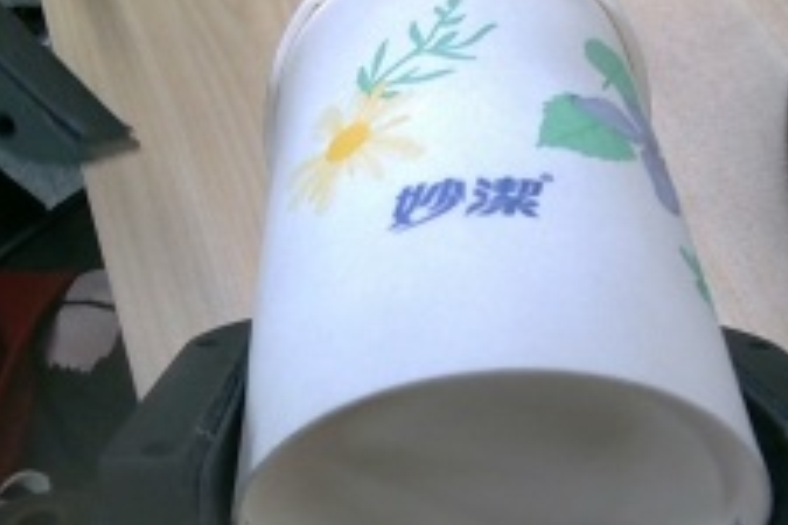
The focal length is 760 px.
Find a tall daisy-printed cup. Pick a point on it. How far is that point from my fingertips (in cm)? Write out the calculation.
Where the fingertips would meet: at (465, 372), depth ≈ 11.2 cm
Tall daisy-printed cup: at (502, 488), depth ≈ 6.5 cm
Ahead = object depth - fingertip depth = 6.5 - 11.2 = -4.7 cm
Right of the fingertips ≈ 0.0 cm
Down from the fingertips ≈ 0.7 cm
Total distance = √(ahead² + right² + down²) = √((-4.7)² + 0.0² + 0.7²) = 4.8 cm
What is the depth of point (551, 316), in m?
0.055
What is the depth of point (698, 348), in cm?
6.1
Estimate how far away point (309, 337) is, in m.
0.062
